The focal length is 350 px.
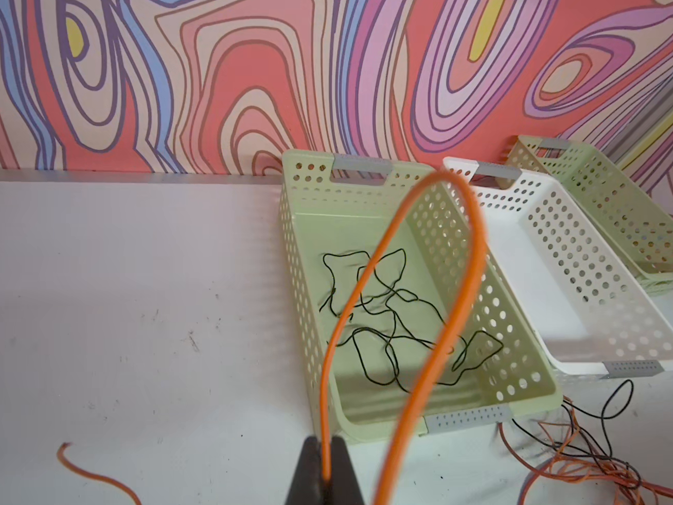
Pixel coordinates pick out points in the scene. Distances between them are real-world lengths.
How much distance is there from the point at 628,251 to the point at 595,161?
17.3cm

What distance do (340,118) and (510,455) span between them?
1.409 feet

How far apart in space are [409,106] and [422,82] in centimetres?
3.4

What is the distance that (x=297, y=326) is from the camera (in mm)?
349

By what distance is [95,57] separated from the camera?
0.347 metres

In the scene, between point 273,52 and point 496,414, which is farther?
point 273,52

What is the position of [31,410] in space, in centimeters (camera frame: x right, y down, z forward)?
(-22.9, 11.1, 24.4)

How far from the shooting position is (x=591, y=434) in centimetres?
38.6

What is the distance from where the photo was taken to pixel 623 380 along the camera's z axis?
1.490 ft

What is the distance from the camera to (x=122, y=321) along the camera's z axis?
0.996ft

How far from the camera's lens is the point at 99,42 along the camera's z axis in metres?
0.339

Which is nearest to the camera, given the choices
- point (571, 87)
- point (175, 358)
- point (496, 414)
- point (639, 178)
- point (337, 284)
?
point (496, 414)

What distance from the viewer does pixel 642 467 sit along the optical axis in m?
0.381

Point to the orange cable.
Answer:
[473,259]

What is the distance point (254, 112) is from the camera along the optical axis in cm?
44.6

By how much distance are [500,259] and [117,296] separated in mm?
499

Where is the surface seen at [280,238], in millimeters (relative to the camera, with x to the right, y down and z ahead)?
(-69, -16, 423)

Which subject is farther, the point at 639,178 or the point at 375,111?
the point at 639,178
